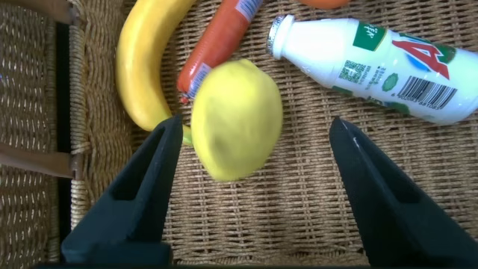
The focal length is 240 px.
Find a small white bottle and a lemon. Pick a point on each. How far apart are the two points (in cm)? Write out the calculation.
Small white bottle: at (382, 66), depth: about 15.7 cm
Lemon: at (236, 119), depth: about 15.3 cm
Offset in the image plane: about 10.2 cm
Depth offset = 15.7 - 15.3 = 0.4 cm
Straight-line distance = sqrt(offset in the image plane^2 + depth offset^2) = sqrt(10.2^2 + 0.4^2) = 10.2 cm
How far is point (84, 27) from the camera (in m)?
0.174
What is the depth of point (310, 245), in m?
0.198
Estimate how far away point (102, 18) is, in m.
0.194
